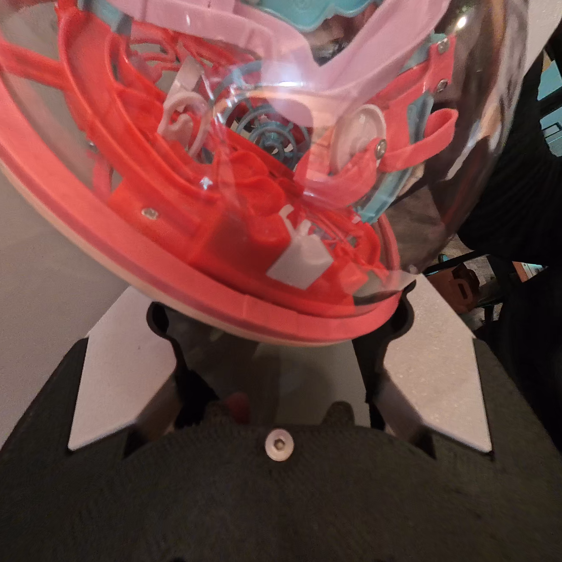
[request] What distance separates the spot at x=344, y=398 from the spot at x=246, y=169 (inches)? A rough figure will do. Digits only.
[reply] 8
[request] Depth comparison between the spot at x=7, y=330 and the spot at x=40, y=463: which is farther?
[reply] spot at x=7, y=330
[request] Which one is closer to the lens, the spot at x=457, y=311 or the spot at x=344, y=398, in this image?
[reply] spot at x=344, y=398
[request] At what distance from the camera does the spot at x=142, y=57 appear (inches)? A rough figure will do. Digits only.
[reply] 2
[request] Let me know whether the spot at x=246, y=169 is farther from the camera than 0.93 inches.
[reply] Yes.
[request] What's the straight distance from the spot at x=40, y=463 over to the spot at x=142, y=57 (inches)? A rough figure will do. Digits only.
[reply] 4
[request] Is the spot at x=409, y=426 nearer than 1.2 inches to the camera or not?
[reply] No.
